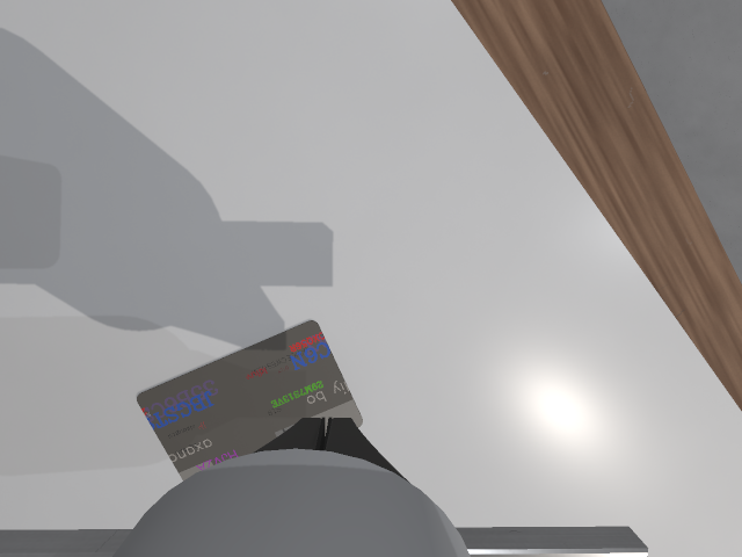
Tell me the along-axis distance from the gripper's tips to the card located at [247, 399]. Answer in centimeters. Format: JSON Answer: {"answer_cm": 3.6}
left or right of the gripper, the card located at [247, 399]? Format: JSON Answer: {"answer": "left"}
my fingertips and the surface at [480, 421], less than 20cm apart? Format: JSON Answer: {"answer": true}
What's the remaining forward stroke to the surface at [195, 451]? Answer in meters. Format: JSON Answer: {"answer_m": 0.036}
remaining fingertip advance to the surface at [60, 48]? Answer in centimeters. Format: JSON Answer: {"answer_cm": 3.5}
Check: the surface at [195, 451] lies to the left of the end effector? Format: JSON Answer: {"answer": true}
